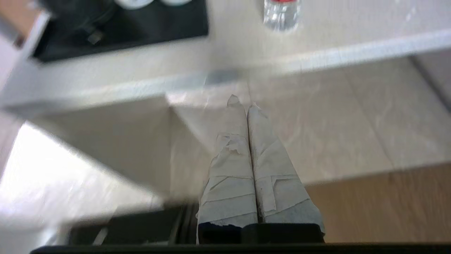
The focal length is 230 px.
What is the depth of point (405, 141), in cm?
111.4
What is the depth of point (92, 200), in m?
1.229
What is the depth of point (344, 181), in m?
1.068
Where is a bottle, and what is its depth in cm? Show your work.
Pixel: (281, 16)
Edge pixels: (263, 15), (298, 15)
Size in pixels = 298 − 263 = 35 px
Actual size ≈ 6.2 cm
Distance = focal length × actual size / size in pixels = 230 × 6.2 / 35 = 40.7 cm
